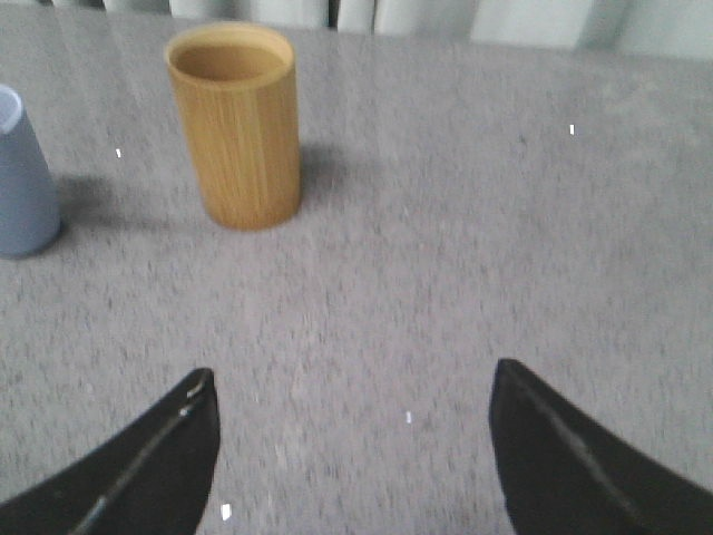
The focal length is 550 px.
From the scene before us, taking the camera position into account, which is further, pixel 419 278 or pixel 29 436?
pixel 419 278

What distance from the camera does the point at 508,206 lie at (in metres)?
0.454

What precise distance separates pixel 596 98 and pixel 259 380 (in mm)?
452

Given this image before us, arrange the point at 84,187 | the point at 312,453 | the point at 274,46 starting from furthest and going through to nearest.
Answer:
the point at 84,187 > the point at 274,46 > the point at 312,453

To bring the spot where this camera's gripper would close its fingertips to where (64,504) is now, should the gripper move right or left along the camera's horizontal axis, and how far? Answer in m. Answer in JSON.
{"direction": "left", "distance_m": 0.038}

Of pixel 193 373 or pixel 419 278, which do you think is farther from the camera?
pixel 419 278

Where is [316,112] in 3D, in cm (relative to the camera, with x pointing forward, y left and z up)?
(53.5, 3.5, 13.9)

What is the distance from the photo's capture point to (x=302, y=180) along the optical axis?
1.530ft

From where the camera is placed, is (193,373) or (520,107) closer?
(193,373)

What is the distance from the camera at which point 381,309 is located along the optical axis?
37.8cm

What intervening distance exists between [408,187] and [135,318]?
0.778 feet

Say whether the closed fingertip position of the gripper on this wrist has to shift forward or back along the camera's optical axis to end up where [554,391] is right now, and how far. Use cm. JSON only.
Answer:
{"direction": "back", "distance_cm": 1.8}

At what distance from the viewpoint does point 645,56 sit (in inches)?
24.88

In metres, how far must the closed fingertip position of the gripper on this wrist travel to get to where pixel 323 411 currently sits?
0.219

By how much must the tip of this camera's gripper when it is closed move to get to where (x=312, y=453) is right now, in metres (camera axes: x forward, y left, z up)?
(0.193, 0.026, -0.079)

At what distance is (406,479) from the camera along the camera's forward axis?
0.301 meters

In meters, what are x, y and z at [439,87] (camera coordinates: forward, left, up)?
(0.572, -0.090, 0.174)

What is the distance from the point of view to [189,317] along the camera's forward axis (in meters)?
0.368

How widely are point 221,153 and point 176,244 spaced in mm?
95

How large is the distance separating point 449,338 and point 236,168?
0.593 feet

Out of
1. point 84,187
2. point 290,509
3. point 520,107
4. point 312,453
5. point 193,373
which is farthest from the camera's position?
point 520,107

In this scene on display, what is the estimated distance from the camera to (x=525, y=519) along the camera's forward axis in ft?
0.318

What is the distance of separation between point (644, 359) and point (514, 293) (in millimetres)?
91

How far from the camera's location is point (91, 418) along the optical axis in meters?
0.318

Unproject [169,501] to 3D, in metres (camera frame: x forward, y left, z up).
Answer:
(0.086, 0.028, -0.038)

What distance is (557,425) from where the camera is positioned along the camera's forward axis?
8.6 cm

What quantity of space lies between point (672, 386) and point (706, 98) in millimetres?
376
